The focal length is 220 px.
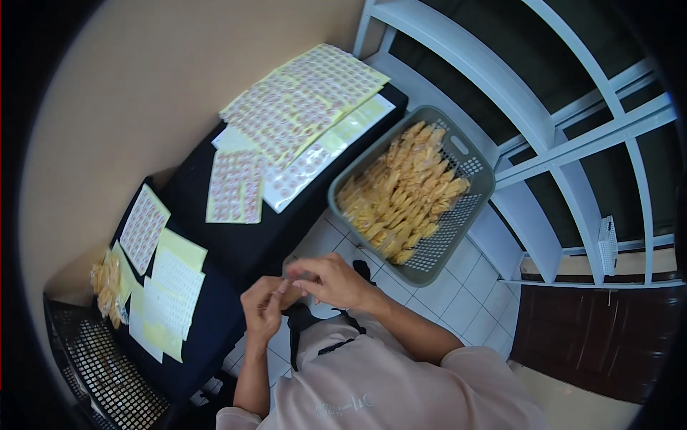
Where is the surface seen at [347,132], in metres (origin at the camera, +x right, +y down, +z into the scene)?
(-0.024, -0.269, 0.595)

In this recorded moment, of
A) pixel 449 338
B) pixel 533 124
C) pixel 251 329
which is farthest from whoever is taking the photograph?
pixel 533 124

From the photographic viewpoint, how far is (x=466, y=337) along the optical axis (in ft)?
4.81

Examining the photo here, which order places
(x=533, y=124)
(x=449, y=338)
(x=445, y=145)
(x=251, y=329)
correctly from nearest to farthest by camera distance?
(x=251, y=329) < (x=449, y=338) < (x=533, y=124) < (x=445, y=145)

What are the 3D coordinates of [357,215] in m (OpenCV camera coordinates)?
(0.005, -0.034, 0.730)

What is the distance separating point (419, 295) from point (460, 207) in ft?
2.70

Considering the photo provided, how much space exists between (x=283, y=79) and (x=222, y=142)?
27.9 cm

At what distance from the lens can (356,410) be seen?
17.0 centimetres

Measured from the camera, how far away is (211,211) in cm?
50.8

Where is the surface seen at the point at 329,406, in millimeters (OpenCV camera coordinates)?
(-29, 197, 180)

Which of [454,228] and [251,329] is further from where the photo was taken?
[454,228]

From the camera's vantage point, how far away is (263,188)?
1.755 feet

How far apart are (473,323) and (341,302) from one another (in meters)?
1.69

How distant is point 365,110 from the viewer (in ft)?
2.00

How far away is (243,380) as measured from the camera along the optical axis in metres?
0.30

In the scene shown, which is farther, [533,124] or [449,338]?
[533,124]

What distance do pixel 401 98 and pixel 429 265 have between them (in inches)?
22.70

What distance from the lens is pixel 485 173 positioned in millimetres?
758

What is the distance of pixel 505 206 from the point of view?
3.320 feet

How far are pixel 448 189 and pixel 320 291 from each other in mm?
703

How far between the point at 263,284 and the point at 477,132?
3.979ft

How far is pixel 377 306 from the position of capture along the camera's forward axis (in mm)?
313
